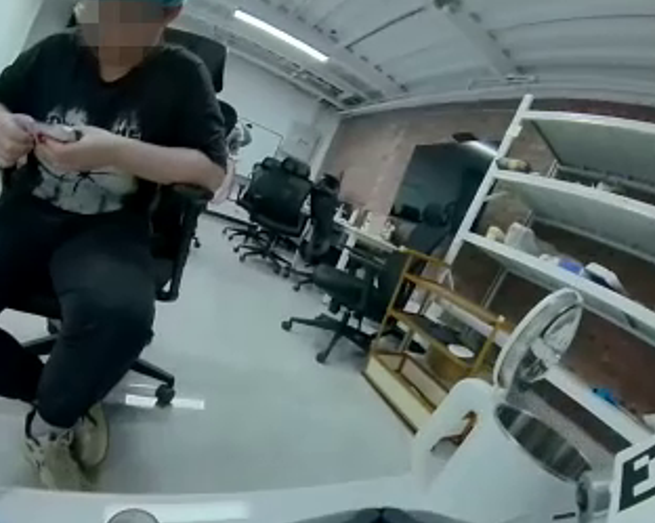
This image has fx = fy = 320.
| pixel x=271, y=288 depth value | 2.86 meters. |
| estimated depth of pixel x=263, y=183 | 4.05 meters. |
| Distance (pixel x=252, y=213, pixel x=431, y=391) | 2.73 meters. |
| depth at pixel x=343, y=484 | 0.39 meters. |
